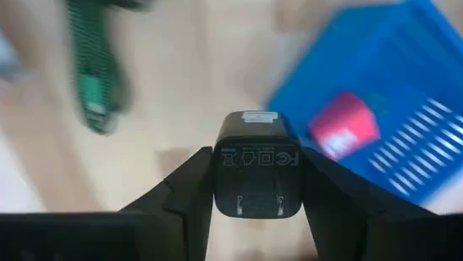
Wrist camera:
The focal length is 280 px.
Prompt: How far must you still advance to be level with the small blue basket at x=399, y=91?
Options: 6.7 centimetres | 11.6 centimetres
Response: 11.6 centimetres

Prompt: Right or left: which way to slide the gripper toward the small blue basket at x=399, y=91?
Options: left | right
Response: right

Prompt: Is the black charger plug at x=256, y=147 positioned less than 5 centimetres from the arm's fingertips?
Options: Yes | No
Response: Yes

